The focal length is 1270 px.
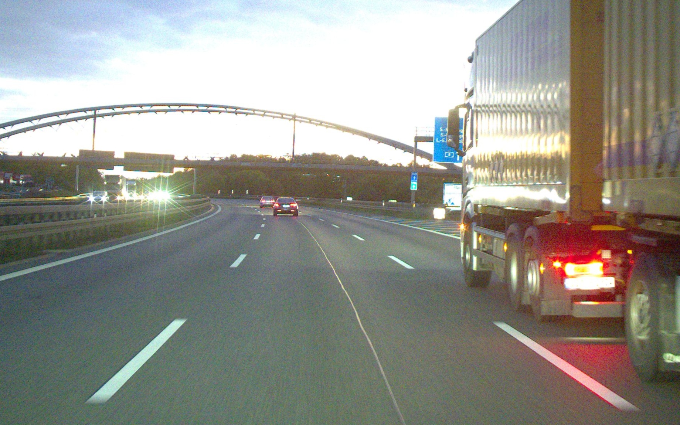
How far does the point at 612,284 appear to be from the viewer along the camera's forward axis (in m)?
12.2

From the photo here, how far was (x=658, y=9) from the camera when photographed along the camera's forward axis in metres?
9.83

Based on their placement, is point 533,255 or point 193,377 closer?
point 193,377

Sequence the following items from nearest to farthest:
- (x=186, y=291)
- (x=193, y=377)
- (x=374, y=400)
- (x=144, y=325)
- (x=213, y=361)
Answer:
(x=374, y=400) → (x=193, y=377) → (x=213, y=361) → (x=144, y=325) → (x=186, y=291)

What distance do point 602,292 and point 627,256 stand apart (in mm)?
437

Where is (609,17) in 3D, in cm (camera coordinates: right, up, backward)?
(247, 177, -1160)

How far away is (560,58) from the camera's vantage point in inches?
538

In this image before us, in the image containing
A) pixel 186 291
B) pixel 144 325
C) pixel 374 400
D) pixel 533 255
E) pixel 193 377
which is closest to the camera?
pixel 374 400

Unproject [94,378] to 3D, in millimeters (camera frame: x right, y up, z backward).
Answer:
(-2018, -1356, -10417)

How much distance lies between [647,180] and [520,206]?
21.6 ft

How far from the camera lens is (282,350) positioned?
12.4m

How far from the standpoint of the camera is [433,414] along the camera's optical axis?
8772mm

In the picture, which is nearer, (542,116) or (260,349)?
(260,349)

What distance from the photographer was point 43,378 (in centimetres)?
1029

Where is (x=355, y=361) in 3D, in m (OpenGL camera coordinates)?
(0.14, -1.35, -11.55)

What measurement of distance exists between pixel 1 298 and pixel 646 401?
11.3 metres

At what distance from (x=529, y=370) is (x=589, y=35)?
11.4ft

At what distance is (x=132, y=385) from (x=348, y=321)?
5429 mm

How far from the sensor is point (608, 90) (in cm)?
1165

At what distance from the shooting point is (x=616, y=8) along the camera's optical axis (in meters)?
11.6

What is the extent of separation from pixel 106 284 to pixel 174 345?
8.59 metres

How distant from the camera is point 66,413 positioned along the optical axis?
8.77 metres

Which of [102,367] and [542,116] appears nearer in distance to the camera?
[102,367]
